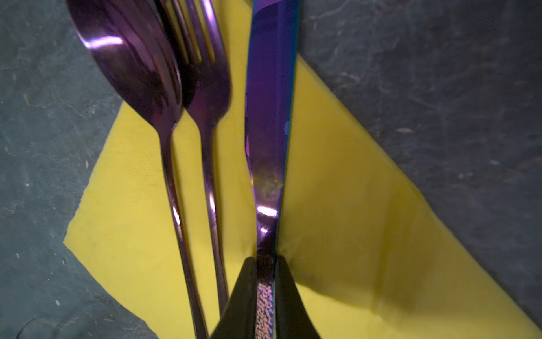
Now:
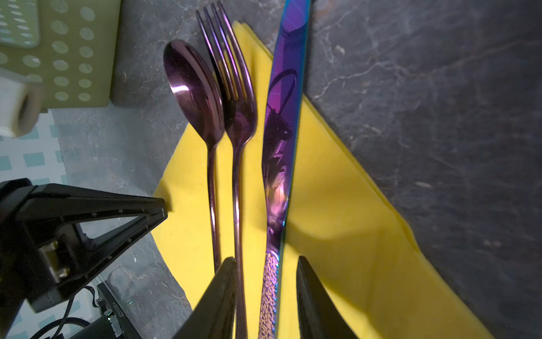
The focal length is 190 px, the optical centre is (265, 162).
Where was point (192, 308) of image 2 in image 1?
[154, 334]
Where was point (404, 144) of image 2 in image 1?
[384, 90]
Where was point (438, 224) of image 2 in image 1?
[419, 168]
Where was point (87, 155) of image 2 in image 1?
out of view
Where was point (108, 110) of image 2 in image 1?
out of view
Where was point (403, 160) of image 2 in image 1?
[384, 107]
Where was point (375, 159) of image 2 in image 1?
[356, 111]
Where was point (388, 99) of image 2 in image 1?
[366, 39]
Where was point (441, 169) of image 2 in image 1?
[420, 111]
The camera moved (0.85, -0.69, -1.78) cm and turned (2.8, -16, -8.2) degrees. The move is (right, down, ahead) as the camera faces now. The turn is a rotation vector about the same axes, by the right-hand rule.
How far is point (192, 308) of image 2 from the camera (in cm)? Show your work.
Same point in image 1: (154, 334)
Lens distortion: small, but non-square pixels can throw off triangulation
Depth by eye ≈ 18.5 cm
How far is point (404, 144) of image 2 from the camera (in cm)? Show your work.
Same point in image 1: (384, 90)
Lens distortion: small
Corrected for the turn = (384, 90) rotated by (-2.8, 16, 8.2) degrees = (485, 109)
Disparity in x = 485 - 404 = 81 px
Pixels from centre = 485 - 265 = 220 px
Depth = (focal length × move right - pixels from centre × move ahead) / disparity = (190 × 0.85 - 220 × (-1.78)) / 81 = (161.5 - (-391.6)) / 81 = 553.1 / 81 = 6.8 cm
